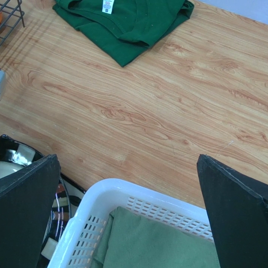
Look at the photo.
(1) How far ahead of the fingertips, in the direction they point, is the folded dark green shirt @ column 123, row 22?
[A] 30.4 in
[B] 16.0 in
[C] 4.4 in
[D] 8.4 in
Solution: [B]
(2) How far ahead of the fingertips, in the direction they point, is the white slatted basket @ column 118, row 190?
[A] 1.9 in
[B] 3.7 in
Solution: [A]
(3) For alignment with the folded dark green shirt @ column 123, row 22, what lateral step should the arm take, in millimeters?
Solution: 12 mm left
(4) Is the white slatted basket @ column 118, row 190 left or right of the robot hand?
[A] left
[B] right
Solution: [A]
